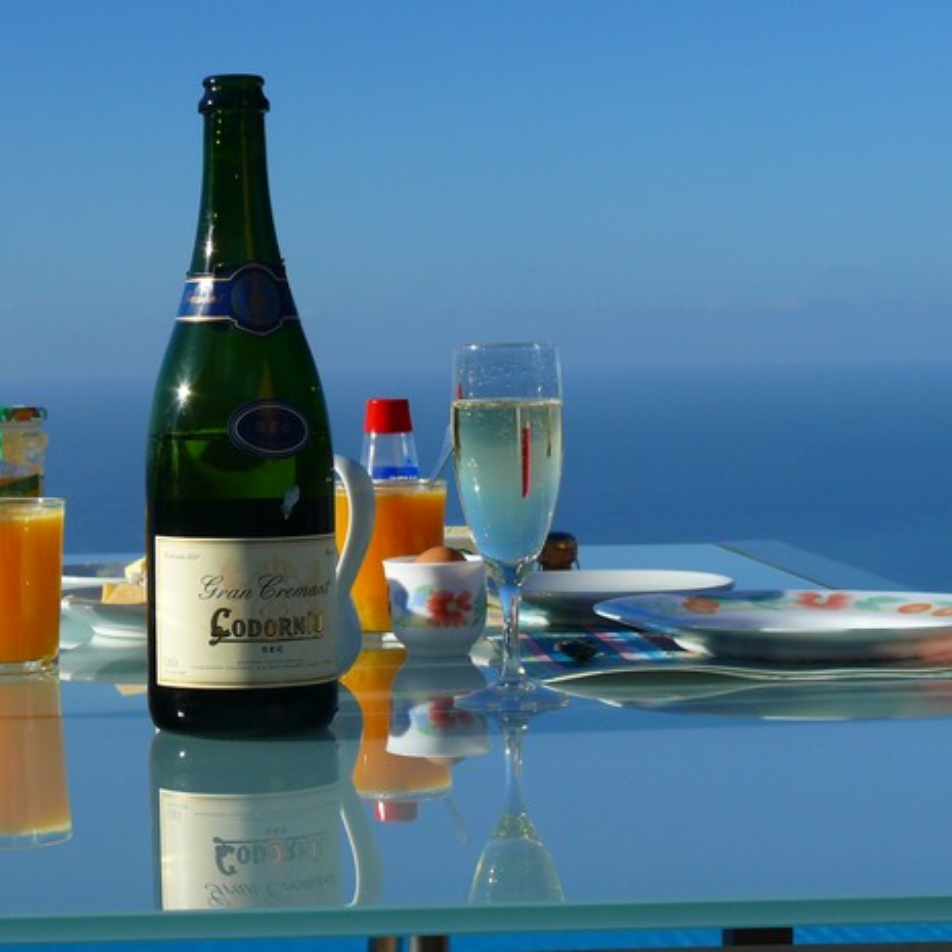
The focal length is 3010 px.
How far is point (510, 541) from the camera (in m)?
1.465
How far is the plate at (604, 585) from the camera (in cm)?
192.2
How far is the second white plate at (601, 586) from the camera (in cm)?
192.2
